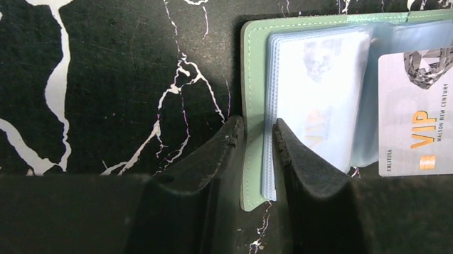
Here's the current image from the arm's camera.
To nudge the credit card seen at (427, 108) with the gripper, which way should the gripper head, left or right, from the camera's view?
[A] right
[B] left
A
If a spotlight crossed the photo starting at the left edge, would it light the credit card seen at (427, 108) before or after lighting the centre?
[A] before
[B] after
B
